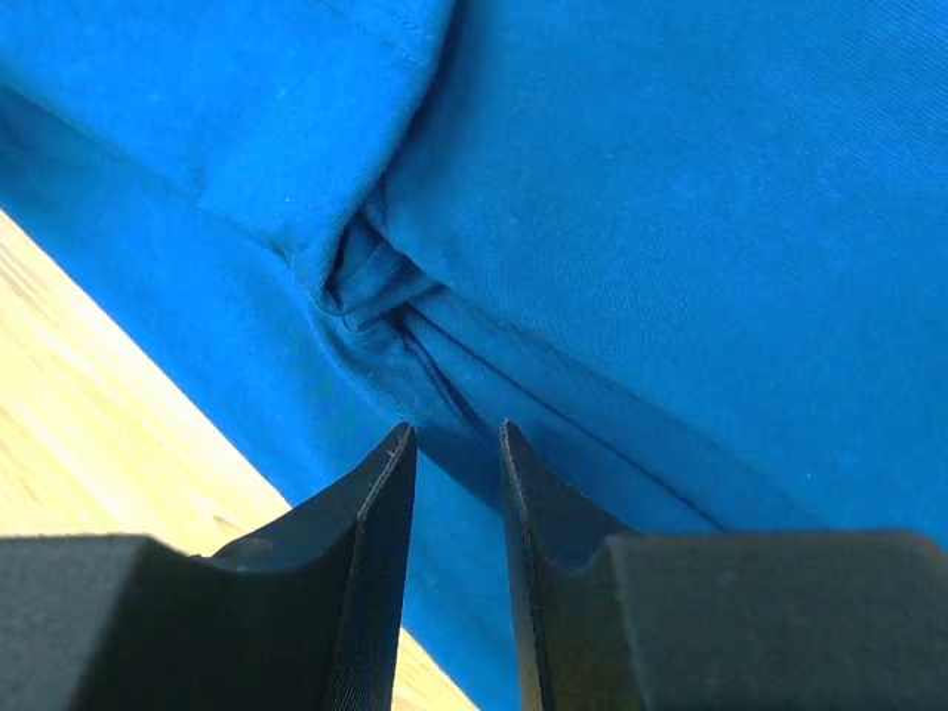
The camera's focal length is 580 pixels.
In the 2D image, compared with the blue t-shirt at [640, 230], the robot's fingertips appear lower.
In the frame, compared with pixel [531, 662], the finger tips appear higher.
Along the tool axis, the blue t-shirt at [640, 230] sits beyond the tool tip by 3 centimeters.
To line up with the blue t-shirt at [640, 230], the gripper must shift right.
